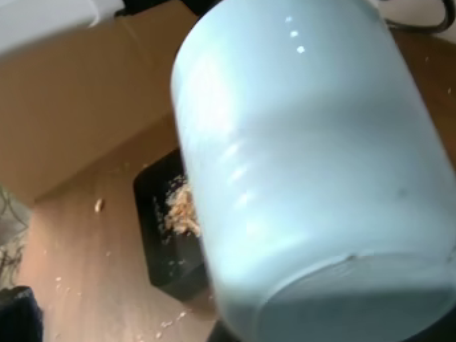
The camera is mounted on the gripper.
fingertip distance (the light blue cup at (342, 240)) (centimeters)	2.9
